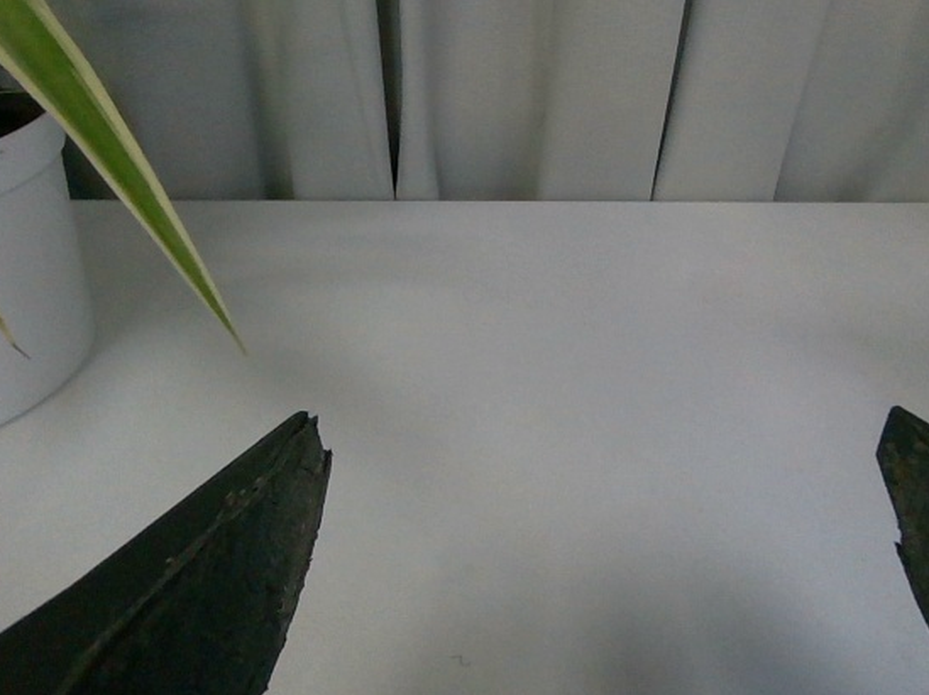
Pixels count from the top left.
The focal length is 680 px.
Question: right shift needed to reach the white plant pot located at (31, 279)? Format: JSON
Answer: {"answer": false}

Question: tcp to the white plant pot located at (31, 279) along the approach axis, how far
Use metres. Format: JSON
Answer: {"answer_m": 0.19}

